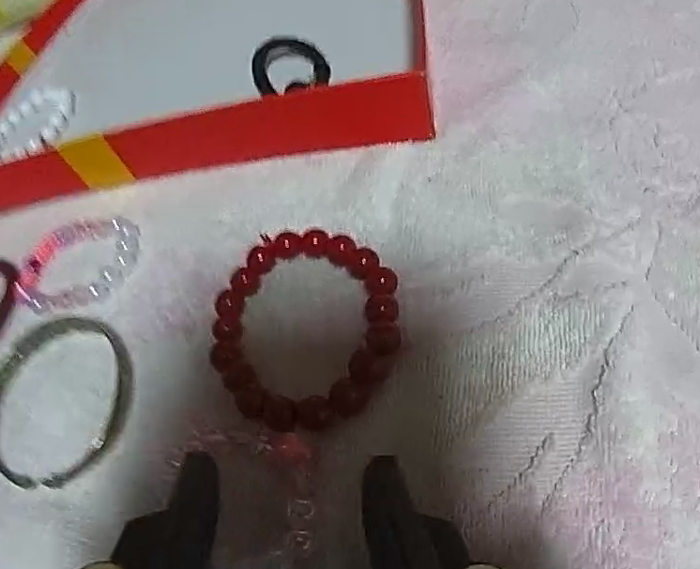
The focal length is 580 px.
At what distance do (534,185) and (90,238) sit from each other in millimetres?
173

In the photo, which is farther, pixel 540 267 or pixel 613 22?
pixel 613 22

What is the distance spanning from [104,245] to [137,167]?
3.6 cm

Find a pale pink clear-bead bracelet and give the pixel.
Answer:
[296, 507]

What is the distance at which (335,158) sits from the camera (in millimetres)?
214

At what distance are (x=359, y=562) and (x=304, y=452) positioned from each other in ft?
0.110

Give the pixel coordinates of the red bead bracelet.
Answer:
[308, 330]

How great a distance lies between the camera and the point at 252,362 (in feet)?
0.548

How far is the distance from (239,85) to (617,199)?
173mm

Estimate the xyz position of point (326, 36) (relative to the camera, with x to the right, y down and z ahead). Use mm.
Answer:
(-9, -122, 266)

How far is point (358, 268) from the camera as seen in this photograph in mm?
175

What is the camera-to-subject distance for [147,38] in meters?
0.316

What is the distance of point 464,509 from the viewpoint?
13.2 cm

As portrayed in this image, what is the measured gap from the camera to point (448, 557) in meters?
0.086

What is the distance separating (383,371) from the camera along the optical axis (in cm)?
15.5

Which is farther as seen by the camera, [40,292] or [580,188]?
[40,292]

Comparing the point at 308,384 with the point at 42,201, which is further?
the point at 42,201

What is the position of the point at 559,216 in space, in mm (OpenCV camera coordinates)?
(68, -22, 178)

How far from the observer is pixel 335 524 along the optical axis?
0.447ft
